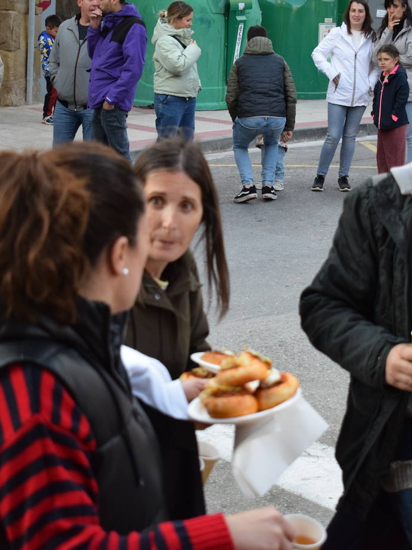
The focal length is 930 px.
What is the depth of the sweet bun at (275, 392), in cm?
223.4
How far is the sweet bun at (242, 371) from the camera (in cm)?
223.2
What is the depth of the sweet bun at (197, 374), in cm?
237.3
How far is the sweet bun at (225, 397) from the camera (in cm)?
217.8
